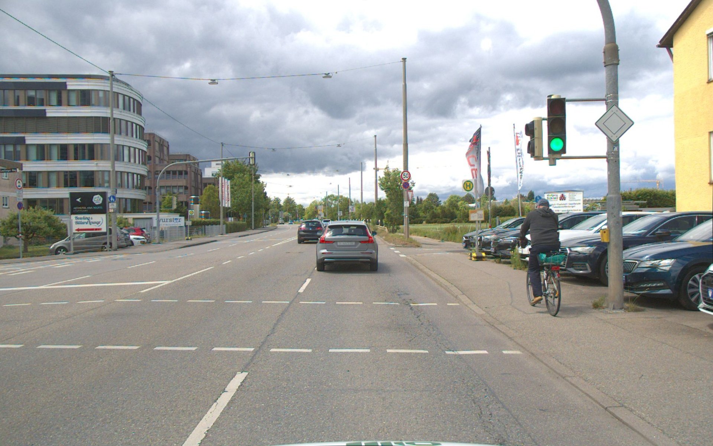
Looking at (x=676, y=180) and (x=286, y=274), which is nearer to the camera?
(x=286, y=274)

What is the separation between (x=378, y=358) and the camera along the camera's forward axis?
6.85m

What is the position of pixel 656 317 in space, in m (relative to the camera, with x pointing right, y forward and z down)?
(4.21, 8.58, 1.34)

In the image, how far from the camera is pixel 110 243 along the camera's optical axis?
3577 cm

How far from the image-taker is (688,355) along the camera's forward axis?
6216 mm

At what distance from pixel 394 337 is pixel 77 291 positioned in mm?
8960

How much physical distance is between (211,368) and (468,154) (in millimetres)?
19304

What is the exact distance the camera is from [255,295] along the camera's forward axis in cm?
1232

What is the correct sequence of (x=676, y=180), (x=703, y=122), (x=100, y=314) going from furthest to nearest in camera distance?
(x=676, y=180), (x=703, y=122), (x=100, y=314)

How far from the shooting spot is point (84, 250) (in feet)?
121

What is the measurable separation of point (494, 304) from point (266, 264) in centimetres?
1173

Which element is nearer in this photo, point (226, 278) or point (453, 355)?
point (453, 355)

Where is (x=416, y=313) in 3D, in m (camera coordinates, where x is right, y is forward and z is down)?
(0.91, 10.17, 1.52)

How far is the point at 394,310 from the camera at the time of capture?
10402 millimetres

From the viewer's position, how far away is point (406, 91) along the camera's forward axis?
3592 centimetres

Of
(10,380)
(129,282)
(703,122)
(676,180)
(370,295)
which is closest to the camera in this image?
(10,380)

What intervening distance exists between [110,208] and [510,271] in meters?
27.3

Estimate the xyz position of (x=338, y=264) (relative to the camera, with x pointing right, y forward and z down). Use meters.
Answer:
(-0.68, 17.07, 1.23)

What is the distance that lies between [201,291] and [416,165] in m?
22.7

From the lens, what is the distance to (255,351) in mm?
7201

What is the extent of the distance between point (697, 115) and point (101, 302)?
2050 cm

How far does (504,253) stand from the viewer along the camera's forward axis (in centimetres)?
1787

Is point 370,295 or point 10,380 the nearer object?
point 10,380
